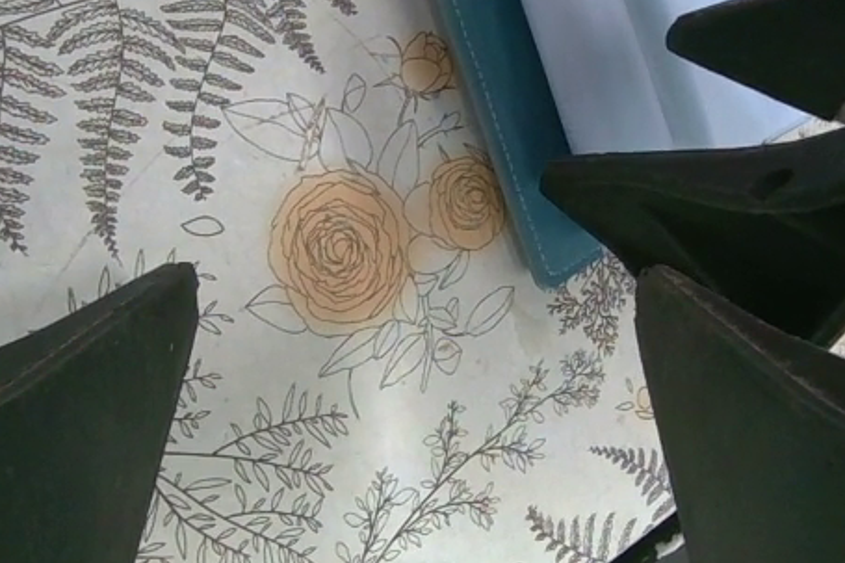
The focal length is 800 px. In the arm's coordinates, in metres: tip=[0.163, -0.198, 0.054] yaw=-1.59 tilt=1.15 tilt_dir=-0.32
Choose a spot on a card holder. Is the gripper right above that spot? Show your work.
Card holder: pixel (569, 43)
Spot straight below the gripper: (303, 292)
Gap right in the image: about 0.074 m
Gap up in the image: about 0.071 m
Image right, in the arm's axes = (cos(yaw), sin(yaw)) = (cos(-1.59), sin(-1.59)) = (-0.019, -1.000)
Image up, in the arm's axes = (-sin(yaw), cos(yaw)) = (1.000, -0.019)
Move = gap right * image right + gap up * image up = 0.074 * (-0.019, -1.000) + 0.071 * (1.000, -0.019) = (0.070, -0.075) m
Target = tip + move = (0.163, -0.198) + (0.070, -0.075) = (0.233, -0.273) m
Length of the move = sqrt(0.070^2 + (-0.075)^2) = 0.103 m
Lined up (within 0.02 m)? 0.103 >= 0.02, so no
